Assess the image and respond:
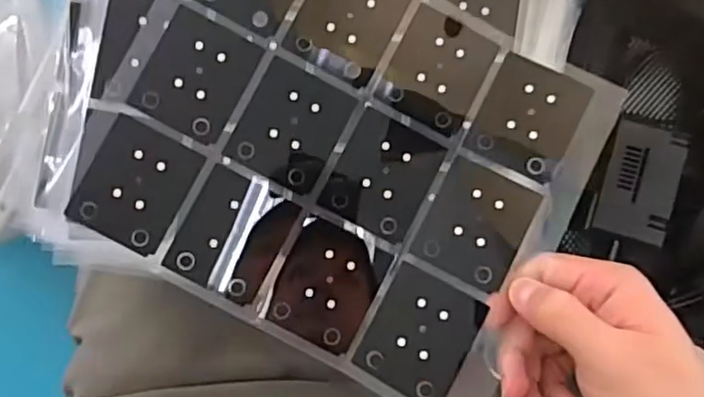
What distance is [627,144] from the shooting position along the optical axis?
390 millimetres

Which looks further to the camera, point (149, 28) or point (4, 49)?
point (4, 49)

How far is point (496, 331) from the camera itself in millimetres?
352

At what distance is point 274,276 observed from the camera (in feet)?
1.186

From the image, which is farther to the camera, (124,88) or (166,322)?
(166,322)

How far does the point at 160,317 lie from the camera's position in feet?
1.608

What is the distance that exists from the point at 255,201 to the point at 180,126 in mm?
60

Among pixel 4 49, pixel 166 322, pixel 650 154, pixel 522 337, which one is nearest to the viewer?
pixel 522 337

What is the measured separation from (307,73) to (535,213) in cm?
15.3

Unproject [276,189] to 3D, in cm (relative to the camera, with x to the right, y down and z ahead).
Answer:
(-4.3, -0.6, 36.0)

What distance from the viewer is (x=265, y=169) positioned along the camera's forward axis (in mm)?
359

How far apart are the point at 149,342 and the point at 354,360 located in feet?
0.670

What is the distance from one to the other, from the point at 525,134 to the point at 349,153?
104 mm

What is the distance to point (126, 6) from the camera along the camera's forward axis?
35.3cm

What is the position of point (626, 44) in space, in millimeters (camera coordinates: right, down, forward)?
(201, -113, 452)

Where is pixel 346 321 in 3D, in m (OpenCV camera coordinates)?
(-0.003, 0.069, 0.363)

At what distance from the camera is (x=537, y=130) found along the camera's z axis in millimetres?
366

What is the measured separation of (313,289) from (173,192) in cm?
9.6

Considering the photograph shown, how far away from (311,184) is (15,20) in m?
0.418

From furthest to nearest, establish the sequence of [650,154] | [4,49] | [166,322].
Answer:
[4,49]
[166,322]
[650,154]

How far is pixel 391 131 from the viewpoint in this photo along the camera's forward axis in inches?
14.43

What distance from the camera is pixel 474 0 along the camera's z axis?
373 millimetres
